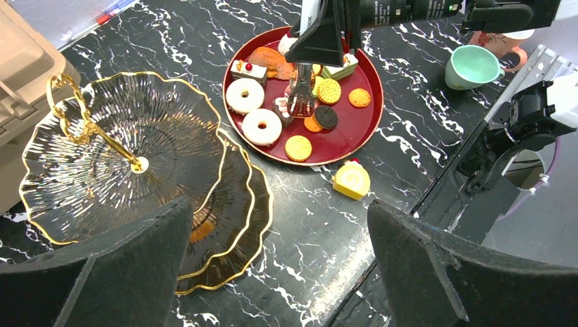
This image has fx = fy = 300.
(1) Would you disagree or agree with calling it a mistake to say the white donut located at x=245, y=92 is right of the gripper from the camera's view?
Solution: Agree
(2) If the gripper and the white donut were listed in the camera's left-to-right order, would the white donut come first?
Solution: Yes
